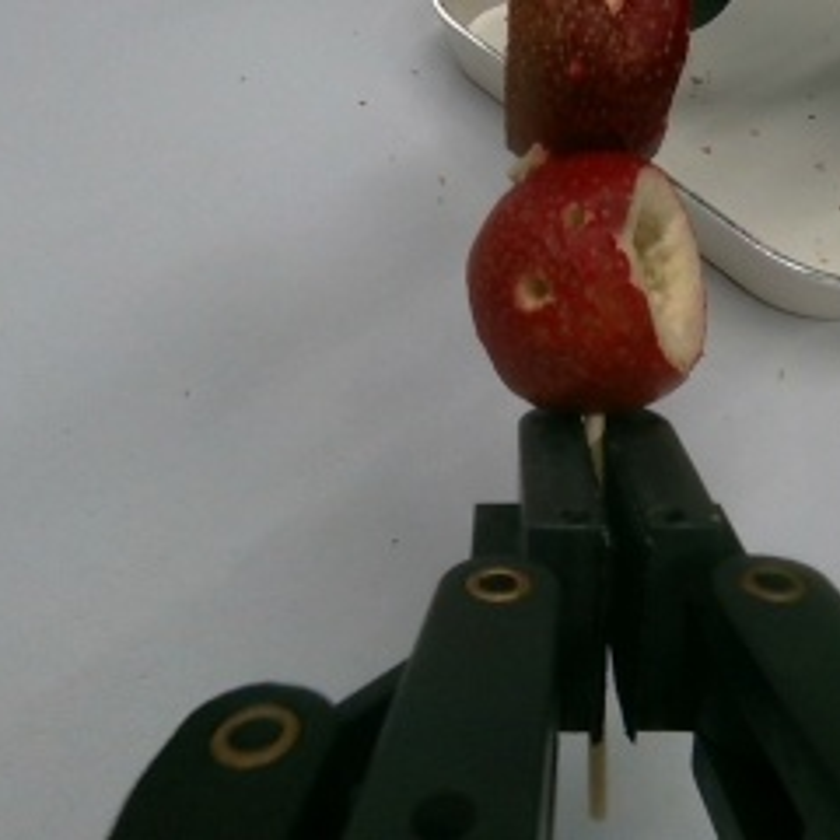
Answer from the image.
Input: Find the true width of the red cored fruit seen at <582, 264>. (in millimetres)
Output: approx. 26 millimetres
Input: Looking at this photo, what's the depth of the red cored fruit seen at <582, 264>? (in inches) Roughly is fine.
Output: approx. 3 inches
